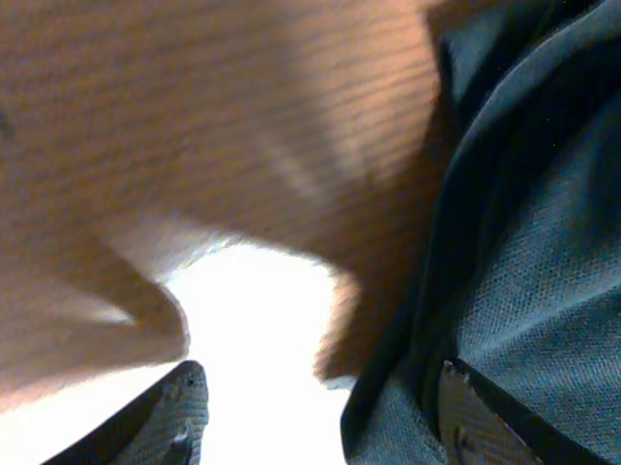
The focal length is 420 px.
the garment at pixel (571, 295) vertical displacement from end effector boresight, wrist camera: Up 1.2 centimetres.
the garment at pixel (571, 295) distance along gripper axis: 1.7 centimetres.
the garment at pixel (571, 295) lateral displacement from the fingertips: Right 6.3 centimetres.
